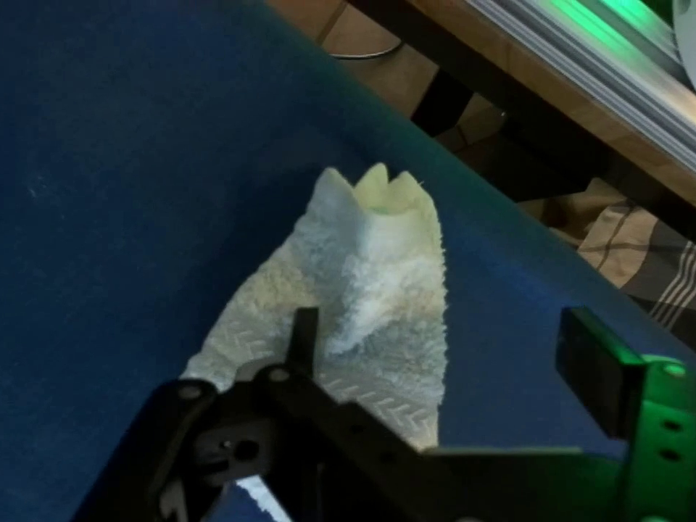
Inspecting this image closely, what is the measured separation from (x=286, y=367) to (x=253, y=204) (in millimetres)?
91

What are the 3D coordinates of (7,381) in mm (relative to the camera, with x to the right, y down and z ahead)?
(-114, 40, 177)

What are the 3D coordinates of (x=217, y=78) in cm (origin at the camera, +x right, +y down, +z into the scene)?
(-4.8, -6.7, 19.5)

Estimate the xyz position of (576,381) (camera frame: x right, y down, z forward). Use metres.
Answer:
(0.066, 0.035, 0.155)

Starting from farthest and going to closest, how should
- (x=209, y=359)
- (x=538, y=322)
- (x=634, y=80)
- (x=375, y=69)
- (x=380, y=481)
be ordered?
1. (x=375, y=69)
2. (x=634, y=80)
3. (x=538, y=322)
4. (x=209, y=359)
5. (x=380, y=481)

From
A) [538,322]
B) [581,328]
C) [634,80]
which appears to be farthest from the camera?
[634,80]

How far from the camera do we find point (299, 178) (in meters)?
0.202

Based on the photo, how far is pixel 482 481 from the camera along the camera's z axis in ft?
0.287

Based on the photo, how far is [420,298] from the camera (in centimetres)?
18.3

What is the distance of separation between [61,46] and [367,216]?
0.120 meters

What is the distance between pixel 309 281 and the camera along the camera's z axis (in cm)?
18.0

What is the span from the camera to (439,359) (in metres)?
0.181

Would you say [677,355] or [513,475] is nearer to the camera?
[513,475]

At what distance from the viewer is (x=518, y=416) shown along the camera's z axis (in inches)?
8.93

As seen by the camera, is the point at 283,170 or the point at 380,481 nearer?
the point at 380,481

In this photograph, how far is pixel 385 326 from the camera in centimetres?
18.0

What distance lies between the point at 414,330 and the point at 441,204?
0.060 m

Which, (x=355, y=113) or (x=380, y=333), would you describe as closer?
(x=380, y=333)

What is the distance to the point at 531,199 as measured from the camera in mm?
555

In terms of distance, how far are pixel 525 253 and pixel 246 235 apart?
0.380ft

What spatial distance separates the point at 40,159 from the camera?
0.180 metres

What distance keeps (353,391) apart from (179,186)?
0.095 metres

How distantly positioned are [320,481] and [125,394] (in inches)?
4.53
